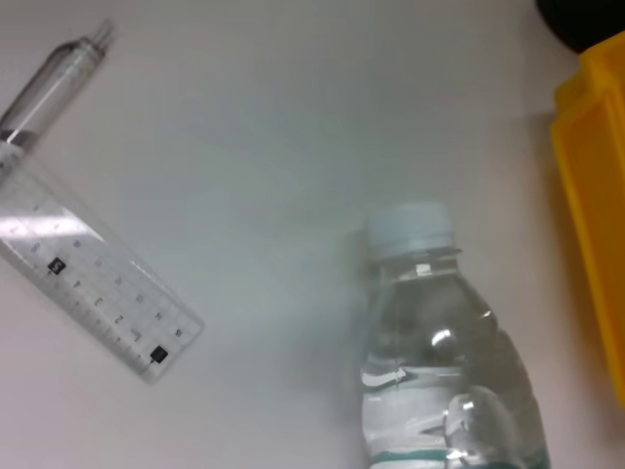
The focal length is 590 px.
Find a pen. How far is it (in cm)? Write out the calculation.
Position in the image: (49, 88)
Edges: (7, 145), (106, 20)
Size in the image = sqrt((106 - 7)^2 + (145 - 20)^2) = 159 px
Real size: about 6.4 cm
Depth = focal length * real size / size in the image = 590 * 6.4 / 159 = 23.7 cm
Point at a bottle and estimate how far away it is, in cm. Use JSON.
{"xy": [444, 371], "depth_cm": 20.5}
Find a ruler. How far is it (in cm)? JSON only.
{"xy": [99, 283], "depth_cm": 22.6}
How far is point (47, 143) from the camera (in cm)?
23.2
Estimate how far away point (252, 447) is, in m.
0.226
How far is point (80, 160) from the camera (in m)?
0.232
